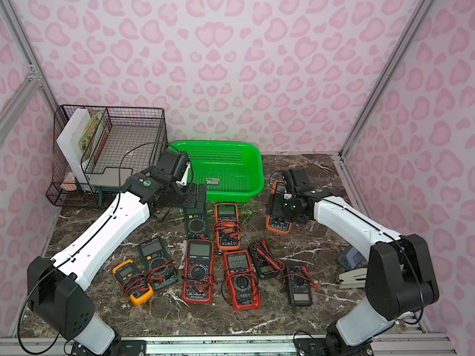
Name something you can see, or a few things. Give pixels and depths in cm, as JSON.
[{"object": "orange multimeter with leads", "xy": [228, 236], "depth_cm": 93.3}, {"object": "dark green multimeter", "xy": [158, 259], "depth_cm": 90.0}, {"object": "black wire mesh rack", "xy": [97, 146], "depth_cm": 98.1}, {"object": "yellow multimeter", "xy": [134, 284], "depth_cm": 82.9}, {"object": "black clamp multimeter", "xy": [298, 276], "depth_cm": 83.8}]
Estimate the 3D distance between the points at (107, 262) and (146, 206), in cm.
49.7
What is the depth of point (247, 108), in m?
1.10
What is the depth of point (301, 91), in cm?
103.5
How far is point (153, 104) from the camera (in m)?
1.08
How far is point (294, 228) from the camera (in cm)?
100.2
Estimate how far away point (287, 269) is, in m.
0.85
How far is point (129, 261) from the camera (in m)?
0.90
